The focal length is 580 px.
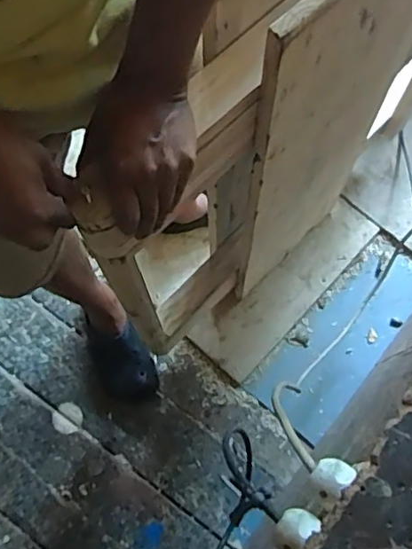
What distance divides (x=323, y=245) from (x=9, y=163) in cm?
95.1

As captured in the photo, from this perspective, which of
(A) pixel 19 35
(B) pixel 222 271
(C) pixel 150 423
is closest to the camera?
(A) pixel 19 35

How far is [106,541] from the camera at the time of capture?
108.5 cm

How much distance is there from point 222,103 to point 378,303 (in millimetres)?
819

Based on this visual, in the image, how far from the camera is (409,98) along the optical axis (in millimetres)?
1127

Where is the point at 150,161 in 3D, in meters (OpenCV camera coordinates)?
(-0.044, -0.091, 0.464)

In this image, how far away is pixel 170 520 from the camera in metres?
1.099

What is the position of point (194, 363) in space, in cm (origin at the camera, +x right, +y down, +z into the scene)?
(-2.3, 18.1, 119.6)

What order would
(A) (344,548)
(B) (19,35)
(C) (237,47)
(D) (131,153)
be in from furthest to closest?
1. (C) (237,47)
2. (D) (131,153)
3. (B) (19,35)
4. (A) (344,548)

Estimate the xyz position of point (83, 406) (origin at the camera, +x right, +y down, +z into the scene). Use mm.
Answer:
(-241, 262, 1178)

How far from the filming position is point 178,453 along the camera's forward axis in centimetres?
113.0

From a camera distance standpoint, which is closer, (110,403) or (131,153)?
(131,153)

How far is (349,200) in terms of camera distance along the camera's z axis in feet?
4.270

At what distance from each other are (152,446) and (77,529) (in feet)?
0.630

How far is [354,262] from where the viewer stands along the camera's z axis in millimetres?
1266

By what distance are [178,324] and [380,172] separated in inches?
24.69

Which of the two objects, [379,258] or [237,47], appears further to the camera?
[379,258]

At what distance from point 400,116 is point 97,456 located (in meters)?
0.915

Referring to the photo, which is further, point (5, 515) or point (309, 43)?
point (5, 515)

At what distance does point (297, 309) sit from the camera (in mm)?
1227

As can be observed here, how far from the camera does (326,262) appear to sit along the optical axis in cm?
125.9

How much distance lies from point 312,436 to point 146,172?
83.7 cm

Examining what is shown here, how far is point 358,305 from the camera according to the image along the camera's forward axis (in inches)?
47.97
